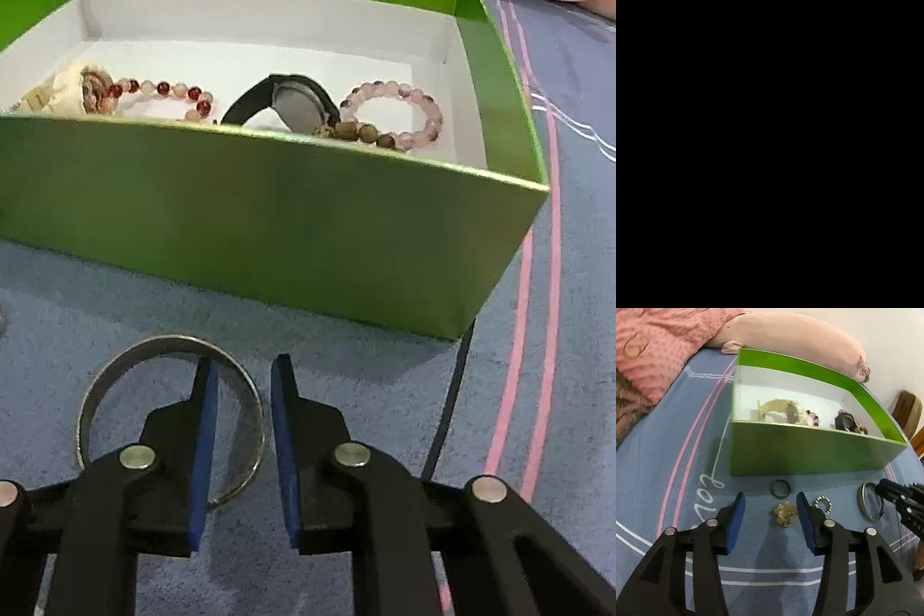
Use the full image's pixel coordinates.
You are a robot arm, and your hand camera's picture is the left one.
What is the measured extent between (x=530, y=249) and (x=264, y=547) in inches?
5.99

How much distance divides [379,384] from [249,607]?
80 mm

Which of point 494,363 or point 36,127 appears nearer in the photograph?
point 36,127

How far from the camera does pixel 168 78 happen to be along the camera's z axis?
0.23 m

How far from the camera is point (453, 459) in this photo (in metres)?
0.13

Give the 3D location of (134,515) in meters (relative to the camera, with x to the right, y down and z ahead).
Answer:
(-0.027, 0.035, 0.065)

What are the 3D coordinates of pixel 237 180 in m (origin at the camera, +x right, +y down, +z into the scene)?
(-0.017, -0.032, 0.109)

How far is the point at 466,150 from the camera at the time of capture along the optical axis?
175mm

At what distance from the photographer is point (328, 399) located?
0.459 feet

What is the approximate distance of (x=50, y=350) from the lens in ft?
0.46

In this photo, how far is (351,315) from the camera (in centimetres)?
15.1

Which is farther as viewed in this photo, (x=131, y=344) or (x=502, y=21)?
(x=502, y=21)

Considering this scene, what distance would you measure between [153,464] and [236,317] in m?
0.08

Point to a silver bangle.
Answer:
(172, 342)

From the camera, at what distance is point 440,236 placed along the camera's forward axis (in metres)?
0.11

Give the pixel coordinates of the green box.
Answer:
(216, 210)

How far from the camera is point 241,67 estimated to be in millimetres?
239

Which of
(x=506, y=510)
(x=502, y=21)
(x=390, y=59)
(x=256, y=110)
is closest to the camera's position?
(x=506, y=510)

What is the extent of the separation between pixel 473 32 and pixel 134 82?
0.582 feet
